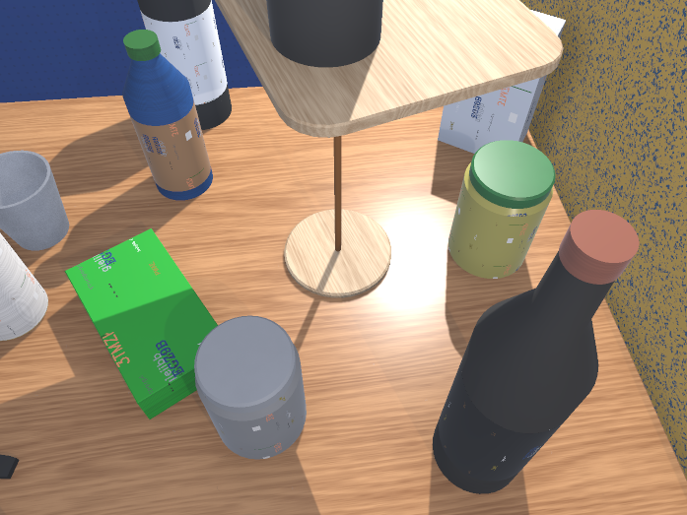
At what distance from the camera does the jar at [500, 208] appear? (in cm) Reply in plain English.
Roughly 51.0 cm.

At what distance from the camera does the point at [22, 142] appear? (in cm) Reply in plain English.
Roughly 71.2 cm.

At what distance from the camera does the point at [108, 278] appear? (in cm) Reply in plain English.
Roughly 55.0 cm.

